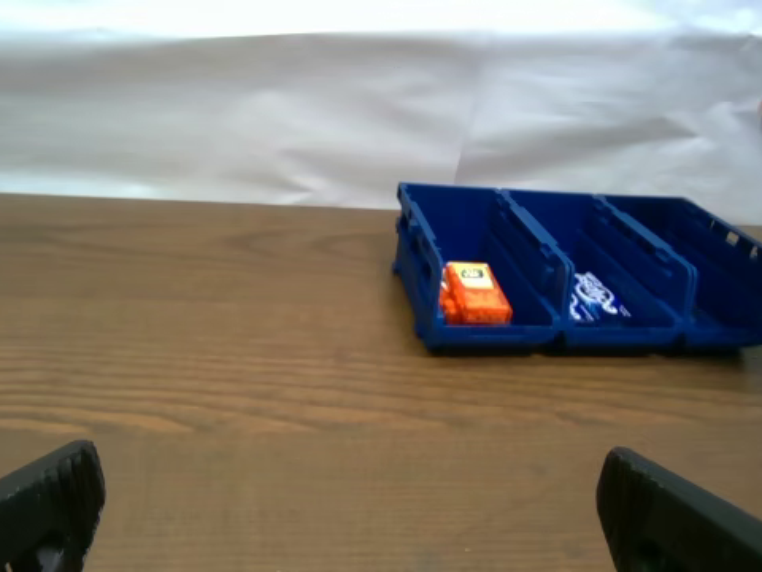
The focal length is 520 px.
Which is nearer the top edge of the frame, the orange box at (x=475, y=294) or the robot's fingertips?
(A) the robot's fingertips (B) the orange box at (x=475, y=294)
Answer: B
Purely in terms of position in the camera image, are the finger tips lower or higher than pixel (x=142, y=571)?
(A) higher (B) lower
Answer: A
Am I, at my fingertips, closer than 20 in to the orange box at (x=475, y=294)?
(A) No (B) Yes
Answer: B
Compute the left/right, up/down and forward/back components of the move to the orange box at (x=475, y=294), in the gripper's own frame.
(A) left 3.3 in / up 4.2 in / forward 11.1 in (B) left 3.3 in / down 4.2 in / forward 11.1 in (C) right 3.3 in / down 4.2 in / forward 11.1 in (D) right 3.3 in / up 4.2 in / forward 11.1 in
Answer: C
